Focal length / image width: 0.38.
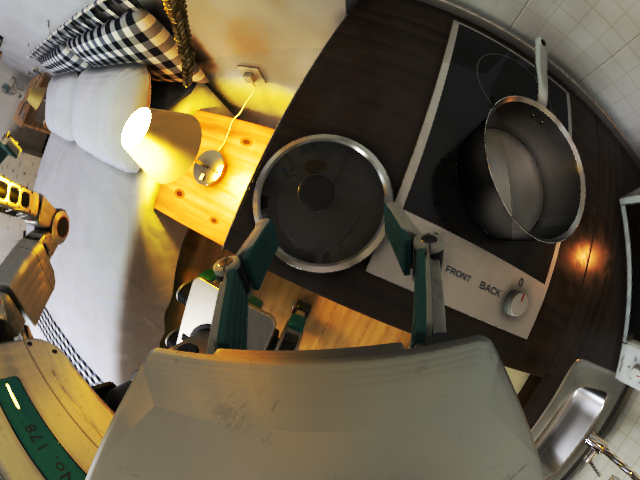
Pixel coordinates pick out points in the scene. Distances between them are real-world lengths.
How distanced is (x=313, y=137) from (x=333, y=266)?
0.550ft

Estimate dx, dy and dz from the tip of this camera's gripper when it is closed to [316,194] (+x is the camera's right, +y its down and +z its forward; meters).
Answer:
(-0.010, -0.043, 0.080)

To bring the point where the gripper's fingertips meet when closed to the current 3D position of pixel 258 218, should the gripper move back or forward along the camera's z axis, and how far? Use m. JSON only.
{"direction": "forward", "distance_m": 0.134}

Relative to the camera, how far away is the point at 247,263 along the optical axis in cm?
13.7

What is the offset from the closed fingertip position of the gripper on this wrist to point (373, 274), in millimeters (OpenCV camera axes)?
(60, 47, 125)

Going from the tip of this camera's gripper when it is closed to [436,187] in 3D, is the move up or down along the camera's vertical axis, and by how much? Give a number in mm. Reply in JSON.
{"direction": "up", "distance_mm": 64}

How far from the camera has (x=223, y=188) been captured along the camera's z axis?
2.364ft

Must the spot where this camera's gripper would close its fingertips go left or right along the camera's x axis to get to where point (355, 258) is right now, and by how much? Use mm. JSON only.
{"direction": "right", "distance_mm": 36}

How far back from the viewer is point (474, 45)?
28.0 centimetres

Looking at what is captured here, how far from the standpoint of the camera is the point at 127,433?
0.103 ft

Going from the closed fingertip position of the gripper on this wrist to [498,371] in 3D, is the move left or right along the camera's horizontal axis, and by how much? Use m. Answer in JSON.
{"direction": "right", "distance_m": 0.031}

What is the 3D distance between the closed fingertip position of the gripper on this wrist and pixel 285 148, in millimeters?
184

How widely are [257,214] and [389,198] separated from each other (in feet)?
0.548

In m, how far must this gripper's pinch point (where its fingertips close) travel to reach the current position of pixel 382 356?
0.128

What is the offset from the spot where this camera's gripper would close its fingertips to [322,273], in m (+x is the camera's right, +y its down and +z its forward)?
(-0.003, 0.046, 0.136)

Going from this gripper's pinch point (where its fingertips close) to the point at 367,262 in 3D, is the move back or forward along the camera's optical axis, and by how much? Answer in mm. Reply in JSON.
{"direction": "forward", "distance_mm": 130}

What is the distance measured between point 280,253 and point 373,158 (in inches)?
6.57

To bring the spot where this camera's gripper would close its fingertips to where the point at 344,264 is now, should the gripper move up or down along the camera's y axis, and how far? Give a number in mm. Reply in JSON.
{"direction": "down", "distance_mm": 34}

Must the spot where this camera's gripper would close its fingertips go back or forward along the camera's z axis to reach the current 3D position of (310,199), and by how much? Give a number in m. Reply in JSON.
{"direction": "forward", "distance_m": 0.081}

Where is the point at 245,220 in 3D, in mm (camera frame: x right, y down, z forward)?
(-101, -26, 322)
